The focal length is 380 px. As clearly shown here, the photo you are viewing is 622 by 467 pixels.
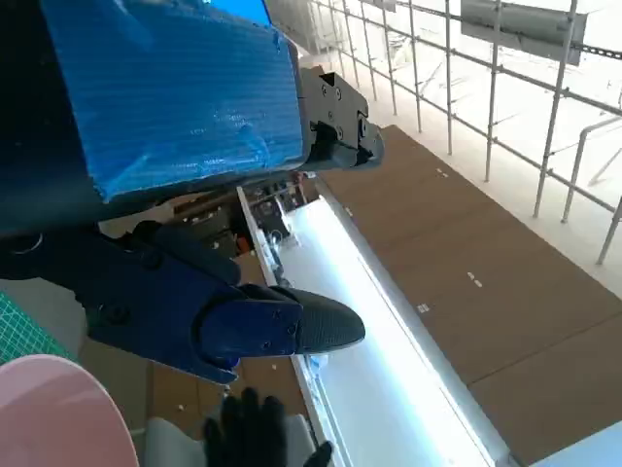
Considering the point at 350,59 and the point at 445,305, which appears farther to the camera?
the point at 350,59

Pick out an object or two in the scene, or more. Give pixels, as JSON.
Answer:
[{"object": "dark glove", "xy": [258, 433]}]

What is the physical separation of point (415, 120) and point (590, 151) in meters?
1.77

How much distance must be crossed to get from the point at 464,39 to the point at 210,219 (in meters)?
2.65

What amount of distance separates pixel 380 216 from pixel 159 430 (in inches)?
78.22

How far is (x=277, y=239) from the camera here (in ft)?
10.42

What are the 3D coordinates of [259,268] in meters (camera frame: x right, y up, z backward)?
(-0.348, -0.219, -2.616)

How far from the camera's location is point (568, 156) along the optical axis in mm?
2696

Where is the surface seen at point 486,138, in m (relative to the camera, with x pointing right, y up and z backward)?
(1.572, 0.865, -3.373)

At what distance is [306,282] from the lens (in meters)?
2.78

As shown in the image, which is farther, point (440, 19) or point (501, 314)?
point (440, 19)

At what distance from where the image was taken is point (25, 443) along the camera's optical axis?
0.27 m

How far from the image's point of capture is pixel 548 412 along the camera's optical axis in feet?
5.14

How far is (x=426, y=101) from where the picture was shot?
381.5 centimetres

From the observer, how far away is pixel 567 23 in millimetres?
2352

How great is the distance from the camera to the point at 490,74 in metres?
3.10

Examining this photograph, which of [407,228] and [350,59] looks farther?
[350,59]

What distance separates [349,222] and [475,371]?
1398 mm
